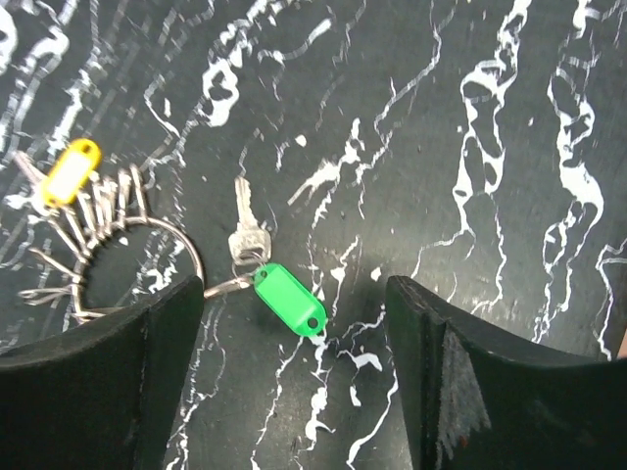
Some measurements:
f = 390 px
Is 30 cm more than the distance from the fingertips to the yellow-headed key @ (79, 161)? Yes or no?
yes
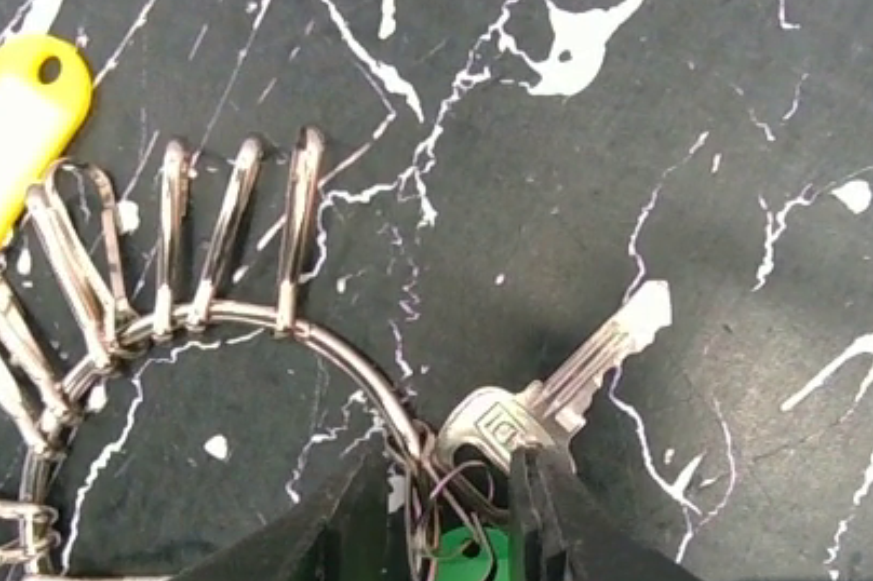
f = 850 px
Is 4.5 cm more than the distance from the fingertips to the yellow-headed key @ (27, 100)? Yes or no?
no
